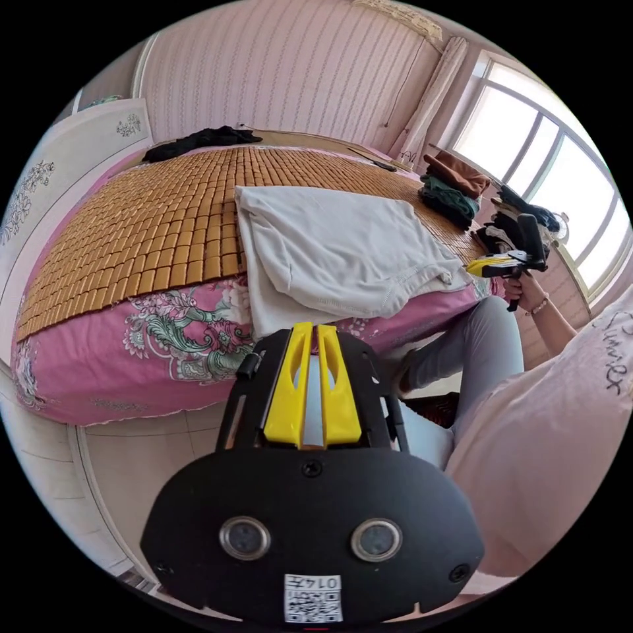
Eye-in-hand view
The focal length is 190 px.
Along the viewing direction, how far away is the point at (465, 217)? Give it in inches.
22.5 inches

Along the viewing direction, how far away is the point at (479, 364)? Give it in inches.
15.7 inches

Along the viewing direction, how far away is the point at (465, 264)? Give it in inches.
17.3 inches

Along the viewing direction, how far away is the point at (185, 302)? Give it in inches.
7.6 inches

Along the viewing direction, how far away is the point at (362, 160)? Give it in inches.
34.5 inches

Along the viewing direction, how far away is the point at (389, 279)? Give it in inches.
11.1 inches

